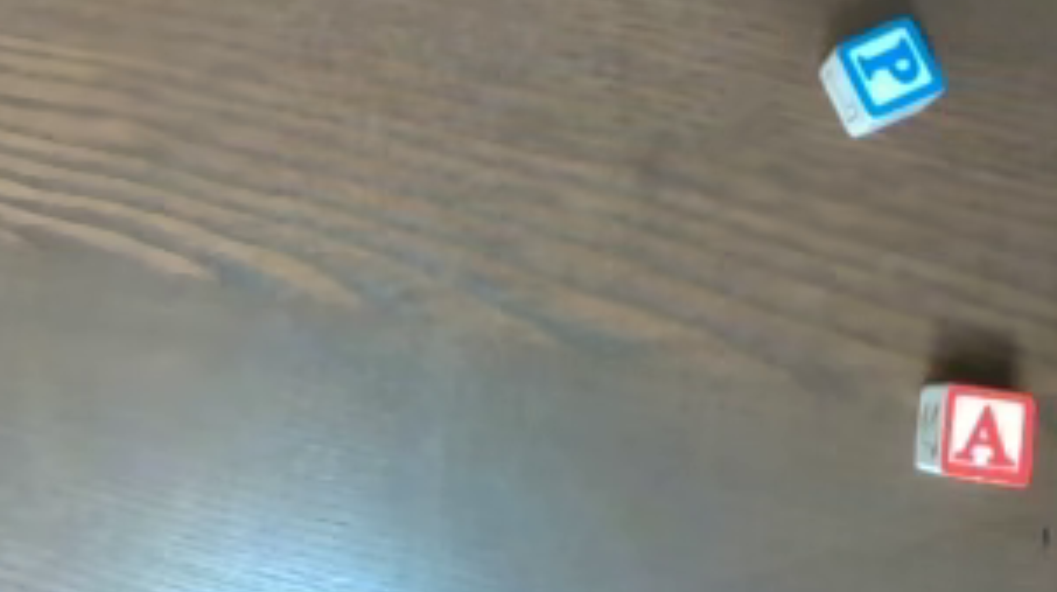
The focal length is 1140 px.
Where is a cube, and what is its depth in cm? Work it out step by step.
Location: (978, 422)
Edge pixels: (970, 481), (982, 388)
Span in the image = √((982 - 970)² + (481 - 388)²) = 94 px
Physical span ≈ 3.1 cm
Distance from the camera = focal length · physical span / span in the image = 1140 · 3.1 / 94 = 37.6 cm
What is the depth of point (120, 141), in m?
0.444
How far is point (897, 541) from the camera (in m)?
0.401
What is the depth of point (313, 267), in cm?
43.1
